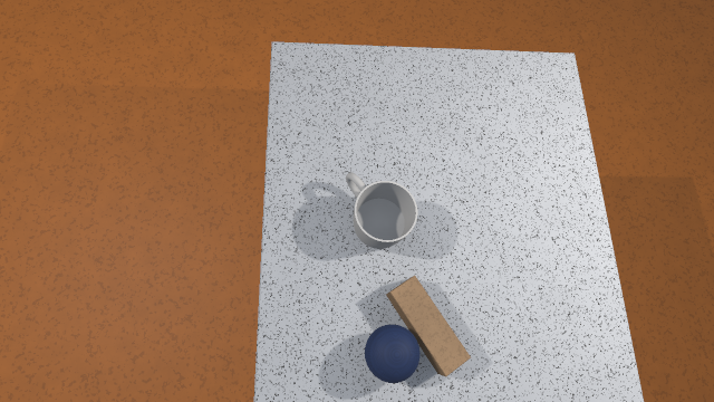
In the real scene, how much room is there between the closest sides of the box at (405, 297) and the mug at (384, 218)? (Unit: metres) Approximately 0.046 metres
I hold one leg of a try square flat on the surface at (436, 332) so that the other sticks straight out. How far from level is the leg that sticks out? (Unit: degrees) Approximately 90 degrees
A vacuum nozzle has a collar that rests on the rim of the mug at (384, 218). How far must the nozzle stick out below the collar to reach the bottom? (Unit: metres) Approximately 0.059 metres
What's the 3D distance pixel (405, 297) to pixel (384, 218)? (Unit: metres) Approximately 0.115 metres
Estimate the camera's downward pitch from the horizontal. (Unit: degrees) Approximately 72 degrees
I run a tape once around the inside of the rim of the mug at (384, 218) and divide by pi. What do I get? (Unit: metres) Approximately 0.075 metres
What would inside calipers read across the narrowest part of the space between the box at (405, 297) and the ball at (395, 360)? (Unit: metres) Approximately 0.005 metres
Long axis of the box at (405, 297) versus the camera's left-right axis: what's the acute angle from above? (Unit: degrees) Approximately 57 degrees
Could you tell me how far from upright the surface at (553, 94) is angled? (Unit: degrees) Approximately 90 degrees
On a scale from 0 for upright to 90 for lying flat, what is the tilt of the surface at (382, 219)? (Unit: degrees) Approximately 90 degrees
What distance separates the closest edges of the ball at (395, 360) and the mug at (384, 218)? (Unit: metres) Approximately 0.097 metres
